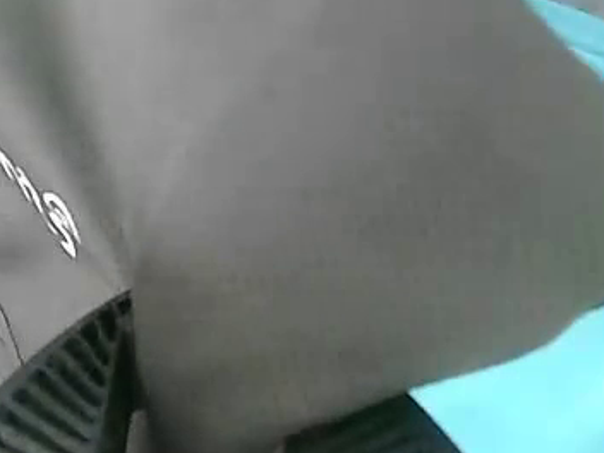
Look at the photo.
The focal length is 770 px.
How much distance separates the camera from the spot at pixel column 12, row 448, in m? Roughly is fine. 0.09m
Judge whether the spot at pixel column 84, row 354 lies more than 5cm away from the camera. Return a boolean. True
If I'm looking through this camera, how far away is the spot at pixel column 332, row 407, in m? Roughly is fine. 0.10m
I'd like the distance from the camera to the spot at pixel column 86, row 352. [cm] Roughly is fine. 11cm
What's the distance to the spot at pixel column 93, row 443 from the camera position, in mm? 95mm
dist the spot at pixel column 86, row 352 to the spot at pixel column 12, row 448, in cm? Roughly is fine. 2cm
